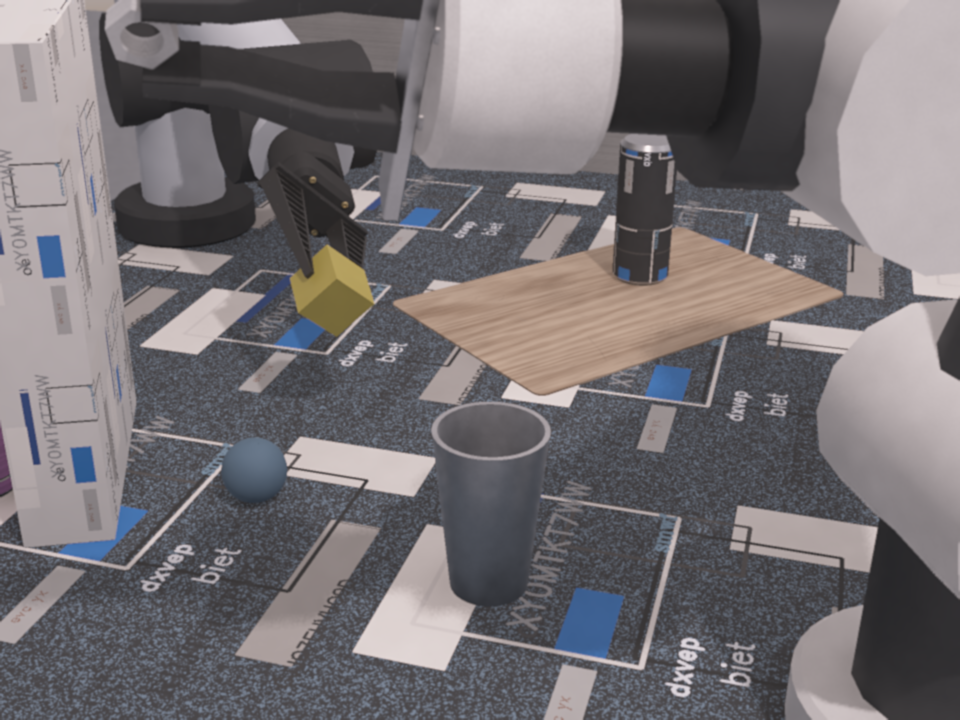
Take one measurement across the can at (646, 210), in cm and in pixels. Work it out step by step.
Real size ~ 5.3 cm
Opposite edges: (616, 208), (673, 212)
Size in the image = sqrt((673 - 616)**2 + (212 - 208)**2) = 57 px
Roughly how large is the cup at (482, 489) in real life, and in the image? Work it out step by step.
Real size ~ 11.6 cm
Opposite edges: (466, 601), (495, 402)
Size in the image = sqrt((495 - 466)**2 + (601 - 402)**2) = 201 px
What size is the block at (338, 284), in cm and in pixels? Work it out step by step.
Real size ~ 5.3 cm
Opposite edges: (304, 316), (358, 267)
Size in the image = sqrt((358 - 304)**2 + (316 - 267)**2) = 73 px
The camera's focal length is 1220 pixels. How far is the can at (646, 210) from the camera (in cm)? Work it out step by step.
Depth = focal length * real size / size in the image = 1220 * 5.3 / 57 = 113.4 cm
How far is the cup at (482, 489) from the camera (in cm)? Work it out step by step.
Depth = focal length * real size / size in the image = 1220 * 11.6 / 201 = 70.4 cm
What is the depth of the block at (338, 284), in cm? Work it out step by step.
Depth = focal length * real size / size in the image = 1220 * 5.3 / 73 = 88.6 cm
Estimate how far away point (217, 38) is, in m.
1.043
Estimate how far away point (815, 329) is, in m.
1.058
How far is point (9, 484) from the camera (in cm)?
80.3
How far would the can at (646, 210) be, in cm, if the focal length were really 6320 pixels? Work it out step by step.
Depth = focal length * real size / size in the image = 6320 * 5.3 / 57 = 587.6 cm
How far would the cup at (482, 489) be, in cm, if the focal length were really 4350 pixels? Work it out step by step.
Depth = focal length * real size / size in the image = 4350 * 11.6 / 201 = 251.0 cm
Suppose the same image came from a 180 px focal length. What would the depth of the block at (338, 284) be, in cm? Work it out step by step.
Depth = focal length * real size / size in the image = 180 * 5.3 / 73 = 13.1 cm
